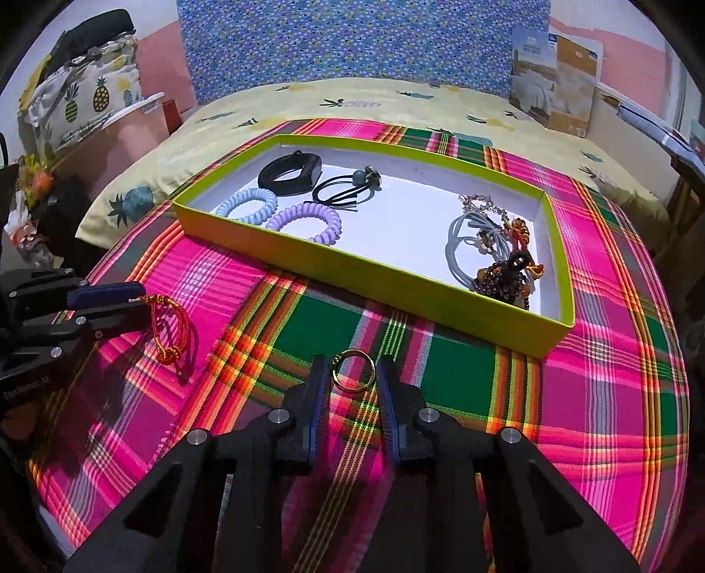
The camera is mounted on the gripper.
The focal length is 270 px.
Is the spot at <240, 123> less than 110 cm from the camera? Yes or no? yes
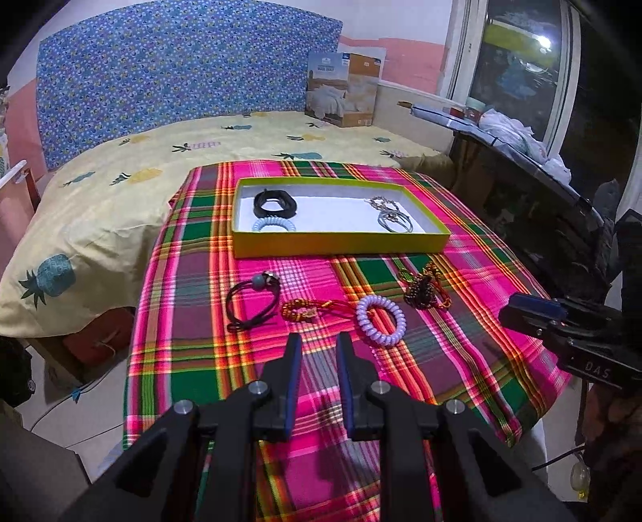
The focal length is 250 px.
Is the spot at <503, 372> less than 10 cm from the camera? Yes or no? no
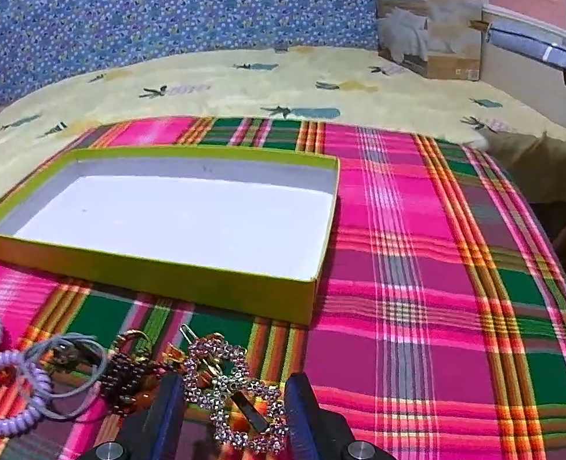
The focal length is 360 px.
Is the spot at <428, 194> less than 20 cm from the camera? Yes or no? no
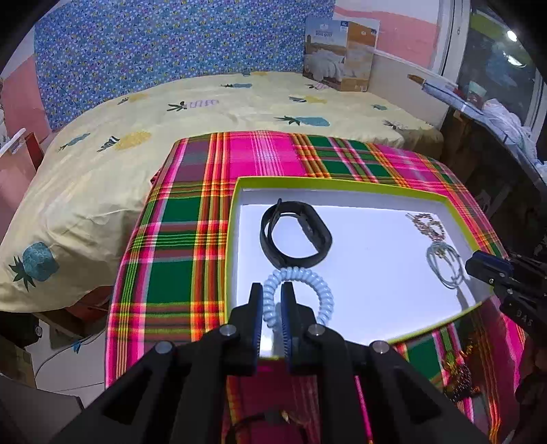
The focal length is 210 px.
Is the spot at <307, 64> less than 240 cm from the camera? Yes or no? yes
